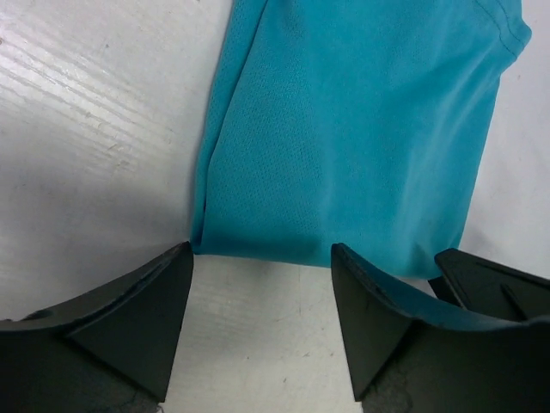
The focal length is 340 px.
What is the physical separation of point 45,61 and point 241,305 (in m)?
0.131

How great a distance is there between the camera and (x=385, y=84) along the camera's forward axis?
0.196 m

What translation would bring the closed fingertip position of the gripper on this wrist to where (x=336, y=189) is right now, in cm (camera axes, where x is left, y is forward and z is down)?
(-4.0, 4.0, -2.9)

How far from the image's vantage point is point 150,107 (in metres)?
0.131

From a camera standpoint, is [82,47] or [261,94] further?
[261,94]

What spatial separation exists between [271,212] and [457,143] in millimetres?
178

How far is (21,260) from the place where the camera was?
4.57 inches

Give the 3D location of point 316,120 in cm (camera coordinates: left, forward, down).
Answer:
(-2.2, 17.1, -4.6)

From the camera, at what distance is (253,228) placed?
160 mm

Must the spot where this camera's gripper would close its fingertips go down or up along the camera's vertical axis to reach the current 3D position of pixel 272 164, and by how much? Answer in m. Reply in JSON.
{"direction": "up", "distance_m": 0.039}

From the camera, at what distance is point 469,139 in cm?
26.4

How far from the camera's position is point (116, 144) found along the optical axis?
0.126 m

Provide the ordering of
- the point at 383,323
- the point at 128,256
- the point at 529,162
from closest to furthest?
the point at 383,323 < the point at 128,256 < the point at 529,162

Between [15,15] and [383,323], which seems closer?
[383,323]

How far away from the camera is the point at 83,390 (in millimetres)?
67

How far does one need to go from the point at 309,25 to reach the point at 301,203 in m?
0.086

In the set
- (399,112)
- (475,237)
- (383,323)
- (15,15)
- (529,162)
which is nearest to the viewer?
(383,323)

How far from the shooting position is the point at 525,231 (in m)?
0.390

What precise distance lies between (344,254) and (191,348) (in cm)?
9.0

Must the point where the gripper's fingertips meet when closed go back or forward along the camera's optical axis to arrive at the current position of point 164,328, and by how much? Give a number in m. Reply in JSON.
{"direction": "back", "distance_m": 0.038}

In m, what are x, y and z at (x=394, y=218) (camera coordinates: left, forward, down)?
(-0.079, 0.219, 0.005)

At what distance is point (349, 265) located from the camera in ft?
0.376

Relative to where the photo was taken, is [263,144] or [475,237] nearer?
[263,144]

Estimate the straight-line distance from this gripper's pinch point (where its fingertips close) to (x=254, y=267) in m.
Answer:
0.028

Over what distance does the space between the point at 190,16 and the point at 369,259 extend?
0.166 meters

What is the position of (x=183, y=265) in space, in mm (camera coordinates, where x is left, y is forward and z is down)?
(36, 135, 22)

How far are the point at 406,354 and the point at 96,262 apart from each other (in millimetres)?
115
